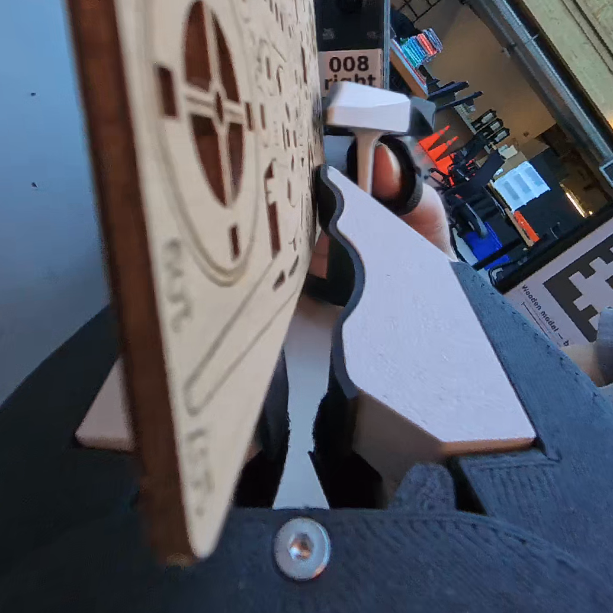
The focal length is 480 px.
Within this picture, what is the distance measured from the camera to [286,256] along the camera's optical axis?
0.084m

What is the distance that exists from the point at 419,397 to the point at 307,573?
0.027 metres

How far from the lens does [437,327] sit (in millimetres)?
83

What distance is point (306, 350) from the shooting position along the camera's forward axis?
0.247m

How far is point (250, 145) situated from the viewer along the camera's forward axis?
6.1 cm

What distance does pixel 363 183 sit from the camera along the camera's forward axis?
0.179 meters

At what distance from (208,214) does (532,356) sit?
0.058 meters

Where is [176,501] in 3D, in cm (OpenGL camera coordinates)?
(-1.1, -1.6, -4.5)

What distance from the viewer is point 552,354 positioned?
3.08 inches

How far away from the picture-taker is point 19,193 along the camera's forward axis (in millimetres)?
151

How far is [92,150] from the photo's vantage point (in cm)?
3.3

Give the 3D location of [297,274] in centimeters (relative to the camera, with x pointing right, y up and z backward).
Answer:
(-0.1, 0.8, -9.3)

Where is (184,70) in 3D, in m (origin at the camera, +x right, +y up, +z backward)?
(-0.011, 0.022, -0.040)

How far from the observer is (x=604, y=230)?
2.466 feet
